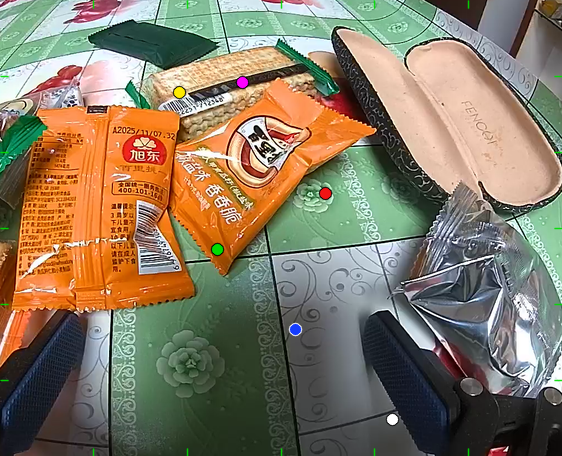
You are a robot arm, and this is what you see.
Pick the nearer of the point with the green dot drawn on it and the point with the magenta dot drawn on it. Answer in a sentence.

Of the two, the point with the green dot drawn on it and the point with the magenta dot drawn on it, the one nearest the camera is the point with the green dot drawn on it.

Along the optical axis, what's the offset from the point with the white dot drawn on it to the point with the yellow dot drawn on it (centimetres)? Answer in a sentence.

From the viewpoint, the point with the yellow dot drawn on it is farther than the point with the white dot drawn on it by approximately 5.4 centimetres.

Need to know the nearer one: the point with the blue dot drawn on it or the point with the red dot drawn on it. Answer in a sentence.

Comparing how far the point with the blue dot drawn on it and the point with the red dot drawn on it are from the camera, the nearer is the point with the blue dot drawn on it.

